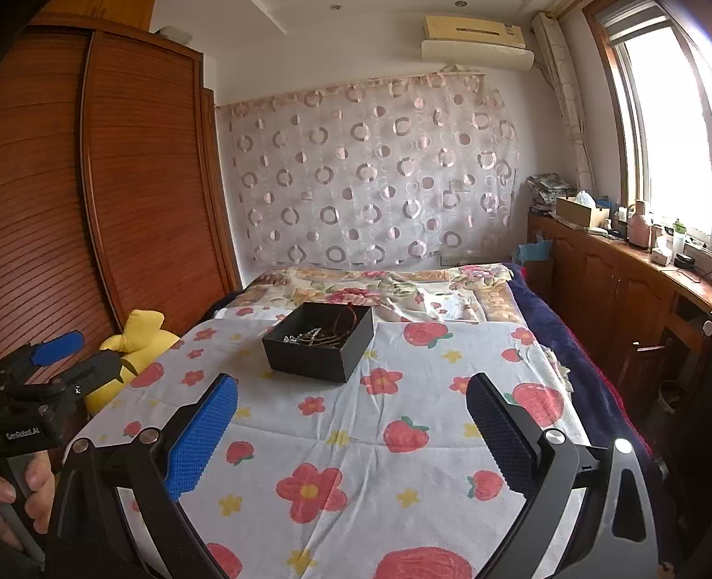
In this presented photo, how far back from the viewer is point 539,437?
0.061 metres

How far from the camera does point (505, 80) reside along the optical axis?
1.509 metres

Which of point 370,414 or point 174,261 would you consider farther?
point 174,261

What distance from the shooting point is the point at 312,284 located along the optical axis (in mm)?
1421

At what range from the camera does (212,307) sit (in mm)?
1255

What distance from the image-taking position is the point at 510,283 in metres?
1.194

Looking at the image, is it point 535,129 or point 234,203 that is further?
point 234,203

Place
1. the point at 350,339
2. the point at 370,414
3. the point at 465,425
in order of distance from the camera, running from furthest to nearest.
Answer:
1. the point at 350,339
2. the point at 370,414
3. the point at 465,425

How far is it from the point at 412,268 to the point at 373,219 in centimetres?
49.4

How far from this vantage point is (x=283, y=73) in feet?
5.704

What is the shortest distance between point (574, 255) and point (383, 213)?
139.6 cm

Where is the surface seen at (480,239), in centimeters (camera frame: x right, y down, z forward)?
(96.5, -39.1, 202.5)

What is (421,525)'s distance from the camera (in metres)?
0.170

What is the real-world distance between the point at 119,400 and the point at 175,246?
880mm

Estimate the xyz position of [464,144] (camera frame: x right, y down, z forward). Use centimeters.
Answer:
(80.3, -107.6, 178.1)

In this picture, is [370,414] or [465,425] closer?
[465,425]

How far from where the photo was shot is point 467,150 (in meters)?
1.793

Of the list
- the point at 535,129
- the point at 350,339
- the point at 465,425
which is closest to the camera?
the point at 465,425

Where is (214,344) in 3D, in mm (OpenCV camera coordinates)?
(-272, 104, 487)

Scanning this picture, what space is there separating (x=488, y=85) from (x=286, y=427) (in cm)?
240.2

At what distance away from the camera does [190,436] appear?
67 mm

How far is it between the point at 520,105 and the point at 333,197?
1711 millimetres

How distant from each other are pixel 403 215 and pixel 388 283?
0.894 meters
